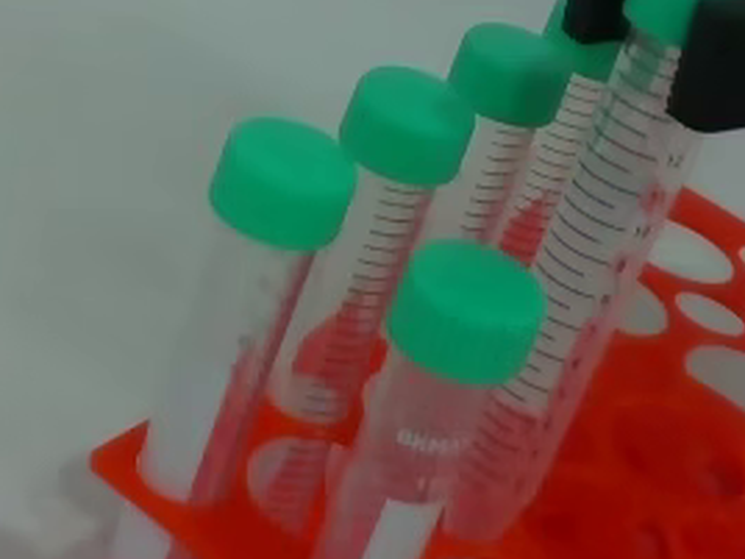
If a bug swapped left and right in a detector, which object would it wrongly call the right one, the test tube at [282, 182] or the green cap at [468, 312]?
the test tube
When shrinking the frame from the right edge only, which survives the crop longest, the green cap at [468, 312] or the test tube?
the test tube
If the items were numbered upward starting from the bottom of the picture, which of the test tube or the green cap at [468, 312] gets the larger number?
the test tube
